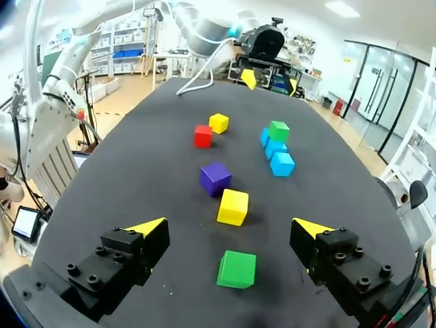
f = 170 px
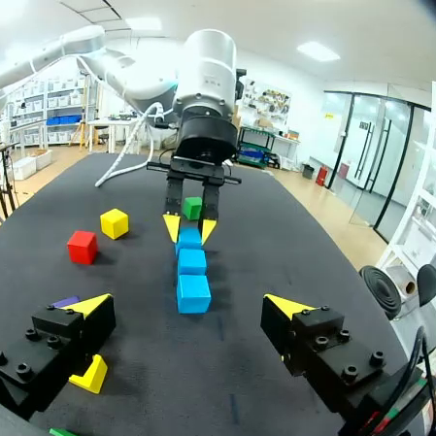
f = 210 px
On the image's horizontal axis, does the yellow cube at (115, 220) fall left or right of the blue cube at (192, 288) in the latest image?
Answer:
Left.
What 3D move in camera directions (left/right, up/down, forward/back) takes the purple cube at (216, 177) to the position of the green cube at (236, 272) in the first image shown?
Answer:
2.6 centimeters right / 7.6 centimeters down / 8.9 centimeters back.
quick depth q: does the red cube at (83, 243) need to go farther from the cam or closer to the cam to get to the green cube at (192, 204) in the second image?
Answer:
Farther.
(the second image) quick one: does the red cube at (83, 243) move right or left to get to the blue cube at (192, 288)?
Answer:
Right.
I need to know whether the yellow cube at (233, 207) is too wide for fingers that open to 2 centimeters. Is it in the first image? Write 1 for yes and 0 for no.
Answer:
1
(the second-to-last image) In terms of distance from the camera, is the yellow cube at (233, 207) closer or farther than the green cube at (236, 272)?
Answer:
Farther.
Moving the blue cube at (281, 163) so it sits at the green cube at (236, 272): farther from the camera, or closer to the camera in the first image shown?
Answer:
Closer.
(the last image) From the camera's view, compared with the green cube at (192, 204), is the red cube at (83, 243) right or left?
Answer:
Left.
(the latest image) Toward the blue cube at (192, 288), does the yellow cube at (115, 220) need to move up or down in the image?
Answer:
Down.
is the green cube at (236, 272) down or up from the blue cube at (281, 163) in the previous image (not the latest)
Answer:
Down.
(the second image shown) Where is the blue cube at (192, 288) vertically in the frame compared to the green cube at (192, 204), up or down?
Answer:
Down.
